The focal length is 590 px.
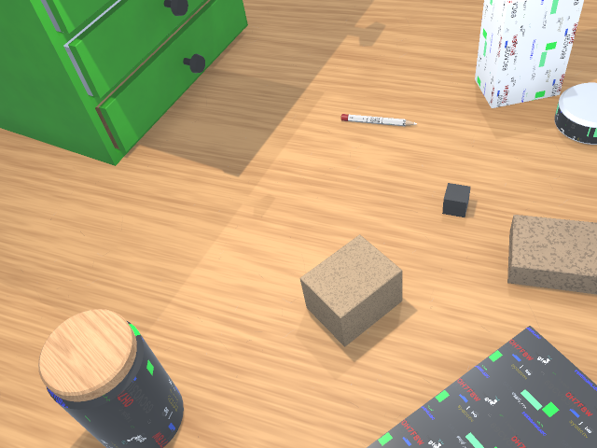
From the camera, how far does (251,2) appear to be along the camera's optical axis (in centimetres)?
105.5

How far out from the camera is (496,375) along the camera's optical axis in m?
0.524

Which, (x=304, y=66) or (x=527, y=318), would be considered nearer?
(x=527, y=318)

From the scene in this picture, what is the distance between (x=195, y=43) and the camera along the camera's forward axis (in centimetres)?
87.9

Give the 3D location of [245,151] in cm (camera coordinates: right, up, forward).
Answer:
(-7.2, 9.9, 80.4)

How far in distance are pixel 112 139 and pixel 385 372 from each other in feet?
1.614

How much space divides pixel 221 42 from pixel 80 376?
633mm

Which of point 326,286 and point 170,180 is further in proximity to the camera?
point 170,180

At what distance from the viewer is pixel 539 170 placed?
2.342 ft

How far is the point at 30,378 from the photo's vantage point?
622 mm

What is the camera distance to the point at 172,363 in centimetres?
61.1

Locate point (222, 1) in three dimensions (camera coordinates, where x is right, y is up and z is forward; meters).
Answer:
(-0.117, 0.343, 0.907)

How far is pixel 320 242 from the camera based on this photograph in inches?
27.07

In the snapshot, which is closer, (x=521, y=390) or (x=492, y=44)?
(x=521, y=390)

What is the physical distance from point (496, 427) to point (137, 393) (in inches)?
11.82

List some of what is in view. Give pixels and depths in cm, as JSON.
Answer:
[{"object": "jar", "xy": [111, 381], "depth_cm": 45.0}, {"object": "block", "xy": [456, 200], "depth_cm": 66.7}, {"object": "pencil", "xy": [376, 119], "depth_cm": 79.8}, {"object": "box", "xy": [353, 289], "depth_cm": 57.1}]

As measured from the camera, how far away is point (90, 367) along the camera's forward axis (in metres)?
0.456

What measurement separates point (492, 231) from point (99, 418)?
451 millimetres
